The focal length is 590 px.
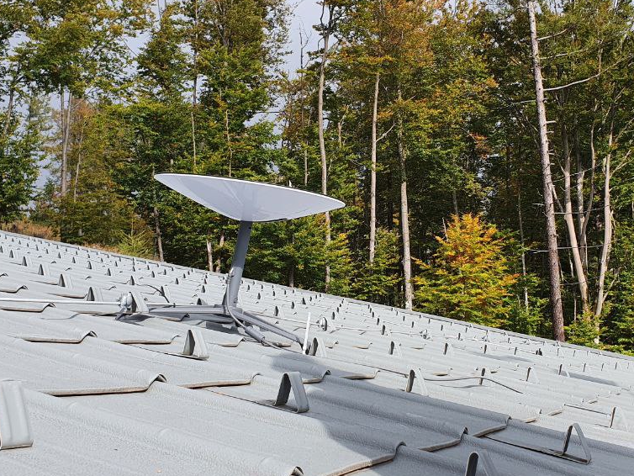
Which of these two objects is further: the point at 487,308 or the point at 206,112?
the point at 206,112

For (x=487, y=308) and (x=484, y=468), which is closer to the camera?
(x=484, y=468)

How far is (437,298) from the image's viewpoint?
1915 cm

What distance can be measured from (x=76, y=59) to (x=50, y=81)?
1.40 metres

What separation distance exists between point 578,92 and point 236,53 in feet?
41.0

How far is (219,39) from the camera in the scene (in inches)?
936

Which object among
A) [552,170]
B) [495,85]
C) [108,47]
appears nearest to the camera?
[495,85]

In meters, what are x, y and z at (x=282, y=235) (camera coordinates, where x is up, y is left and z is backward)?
(0.10, 1.16, -20.92)

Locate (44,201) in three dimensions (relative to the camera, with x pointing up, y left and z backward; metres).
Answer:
(1.77, 13.17, -30.04)

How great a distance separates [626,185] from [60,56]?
21857mm

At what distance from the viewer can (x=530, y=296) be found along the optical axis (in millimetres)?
22208

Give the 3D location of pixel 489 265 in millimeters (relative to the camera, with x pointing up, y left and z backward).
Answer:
(-930, -5891, -19660)

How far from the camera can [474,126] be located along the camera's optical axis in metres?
24.8

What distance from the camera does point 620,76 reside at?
58.0ft

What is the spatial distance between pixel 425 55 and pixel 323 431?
811 inches

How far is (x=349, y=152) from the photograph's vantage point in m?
22.1

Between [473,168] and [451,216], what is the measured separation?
282 centimetres

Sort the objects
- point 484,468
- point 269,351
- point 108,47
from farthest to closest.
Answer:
point 108,47
point 269,351
point 484,468

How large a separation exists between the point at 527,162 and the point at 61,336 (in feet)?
76.3

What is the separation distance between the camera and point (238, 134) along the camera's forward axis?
22678mm

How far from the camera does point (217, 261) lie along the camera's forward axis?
76.0ft

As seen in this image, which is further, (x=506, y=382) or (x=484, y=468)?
(x=506, y=382)

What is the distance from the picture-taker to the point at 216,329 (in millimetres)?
3715
